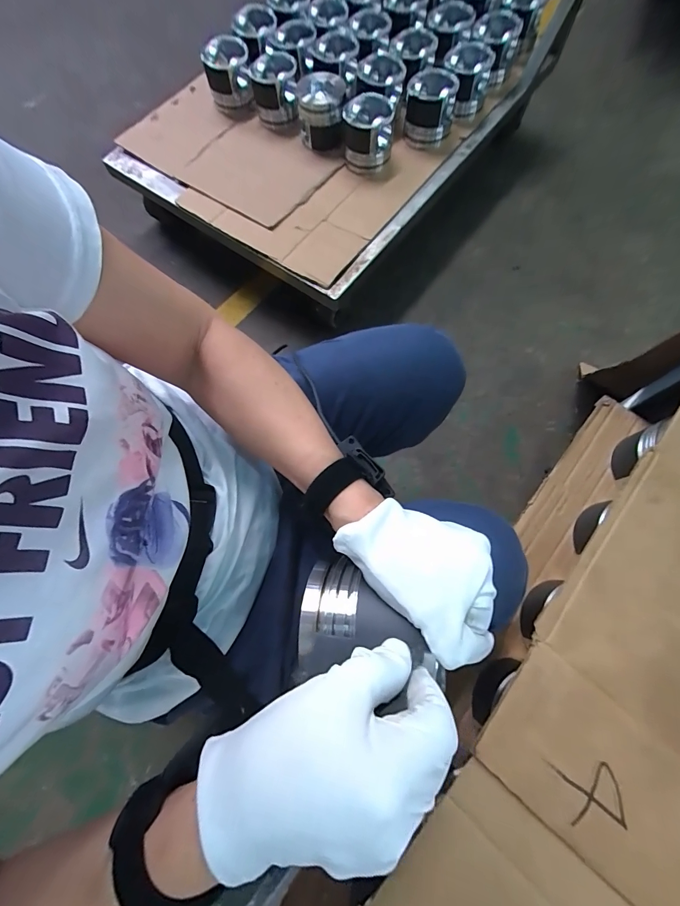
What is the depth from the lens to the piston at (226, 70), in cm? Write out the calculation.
Edges: (215, 36), (237, 114)
Actual size across the line of sight ≈ 19.8 cm
Apparent size = √((237 − 215)² + (114 − 36)²) = 81 px
Focal length ≈ 370 px
Depth = focal length × actual size ÷ apparent size = 370 × 19.8 ÷ 81 = 90.4 cm
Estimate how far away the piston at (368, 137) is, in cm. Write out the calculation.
Edges: (368, 92), (368, 172)
Actual size across the line of sight ≈ 18.2 cm
Apparent size = 172 − 92 = 80 px
Depth = focal length × actual size ÷ apparent size = 370 × 18.2 ÷ 80 = 84.2 cm
